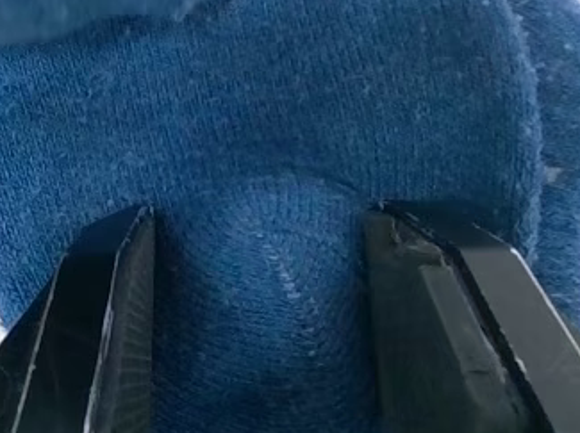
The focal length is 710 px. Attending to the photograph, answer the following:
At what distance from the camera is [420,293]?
0.247ft

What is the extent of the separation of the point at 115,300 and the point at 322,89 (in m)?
0.041

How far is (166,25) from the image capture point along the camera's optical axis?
0.090 m

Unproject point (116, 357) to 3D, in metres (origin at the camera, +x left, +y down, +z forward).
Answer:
(0.016, 0.013, 0.066)

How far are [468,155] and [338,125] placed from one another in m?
0.017

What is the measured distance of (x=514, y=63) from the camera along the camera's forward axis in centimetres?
9.3

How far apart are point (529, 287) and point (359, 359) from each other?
28 mm

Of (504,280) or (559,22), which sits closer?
(504,280)

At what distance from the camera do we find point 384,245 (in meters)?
0.089

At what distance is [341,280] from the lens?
0.309 ft

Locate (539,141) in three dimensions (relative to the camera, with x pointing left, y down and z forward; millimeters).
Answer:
(-32, -10, 97)

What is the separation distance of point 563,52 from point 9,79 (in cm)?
7.5

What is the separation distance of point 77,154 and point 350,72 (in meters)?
0.039

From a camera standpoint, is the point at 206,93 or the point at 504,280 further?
the point at 206,93

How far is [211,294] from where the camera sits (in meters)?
0.093

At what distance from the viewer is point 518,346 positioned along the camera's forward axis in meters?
0.066

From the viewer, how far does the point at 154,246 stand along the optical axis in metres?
0.096

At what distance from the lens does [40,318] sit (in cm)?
6.8

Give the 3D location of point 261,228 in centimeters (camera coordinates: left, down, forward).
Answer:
(0.4, 0.2, 9.4)
